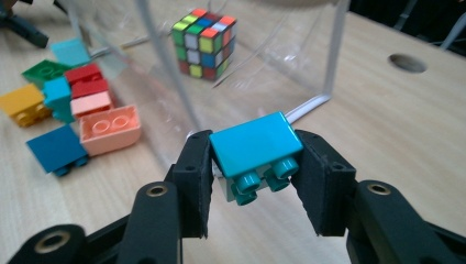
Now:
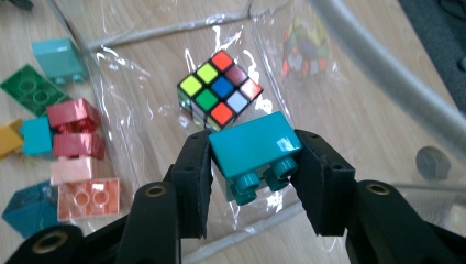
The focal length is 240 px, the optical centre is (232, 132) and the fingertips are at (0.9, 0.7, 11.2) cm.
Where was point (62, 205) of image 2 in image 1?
[84, 130]
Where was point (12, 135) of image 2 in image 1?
[35, 92]
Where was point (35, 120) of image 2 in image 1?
[55, 80]
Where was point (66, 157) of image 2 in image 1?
[84, 95]
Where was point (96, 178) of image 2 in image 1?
[113, 107]
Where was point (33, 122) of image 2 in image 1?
[53, 81]
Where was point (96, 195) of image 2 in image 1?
[115, 120]
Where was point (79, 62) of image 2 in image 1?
[87, 53]
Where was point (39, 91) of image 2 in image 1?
[56, 72]
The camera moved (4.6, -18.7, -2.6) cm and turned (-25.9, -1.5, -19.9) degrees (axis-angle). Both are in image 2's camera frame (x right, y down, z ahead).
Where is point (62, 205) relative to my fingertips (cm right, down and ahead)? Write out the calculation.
Match in image 1: (84, 130)
Lens distortion: small
With the camera's turn undone = (84, 130) rotated by (25.9, 1.5, 19.9) degrees = (100, -45)
Disparity in y = -45 - 205 = -250 px
Pixels from centre = -45 - 132 = -177 px
Depth = (focal length × move down - pixels from centre × move ahead) / disparity = (240 × (-18.7) - (-177) × (-2.6)) / (-250) = (-4488 - 460.2) / (-250) = -4948.2 / (-250) = 19.8 cm
Right of the camera ≈ -14.2 cm
Down from the camera ≈ 6.1 cm
Offset = (right, down, depth) - fingertips = (-14.2, 6.1, 19.8) - (0.9, 0.7, 11.2) = (-15.1, 5.4, 8.6) cm
Would closing now pinch that exact spot? no
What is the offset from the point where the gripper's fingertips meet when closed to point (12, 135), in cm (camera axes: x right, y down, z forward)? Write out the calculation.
Match in image 1: (35, 92)
Lens distortion: small
With the camera's turn undone = (35, 92) rotated by (25.9, 1.5, 19.9) degrees = (43, -124)
Disparity in y = -124 - 135 = -259 px
Pixels from centre = -124 - 132 = -256 px
Depth = (focal length × move down - pixels from centre × move ahead) / disparity = (240 × (-18.7) - (-256) × (-2.6)) / (-259) = (-4488 - 665.6) / (-259) = -5153.6 / (-259) = 19.9 cm
Right of the camera ≈ -18.4 cm
Down from the camera ≈ 0.3 cm
Offset = (right, down, depth) - fingertips = (-18.4, 0.3, 19.9) - (0.9, 0.7, 11.2) = (-19.3, -0.4, 8.7) cm
Would closing now pinch that exact spot? no
